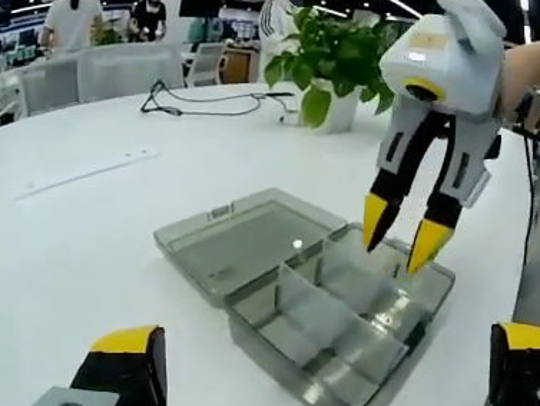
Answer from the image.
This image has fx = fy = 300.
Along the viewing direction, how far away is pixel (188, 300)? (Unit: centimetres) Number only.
24.9

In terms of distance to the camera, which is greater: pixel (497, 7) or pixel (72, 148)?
pixel (497, 7)

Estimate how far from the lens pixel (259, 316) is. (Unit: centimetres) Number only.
23.3

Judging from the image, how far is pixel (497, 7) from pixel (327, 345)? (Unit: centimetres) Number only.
570.8

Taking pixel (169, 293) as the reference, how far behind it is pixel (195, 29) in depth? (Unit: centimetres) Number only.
307.7

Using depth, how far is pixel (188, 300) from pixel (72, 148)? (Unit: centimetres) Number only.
47.7

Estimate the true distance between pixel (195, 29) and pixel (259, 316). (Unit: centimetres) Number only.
397.1

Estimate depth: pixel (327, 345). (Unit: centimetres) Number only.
21.6

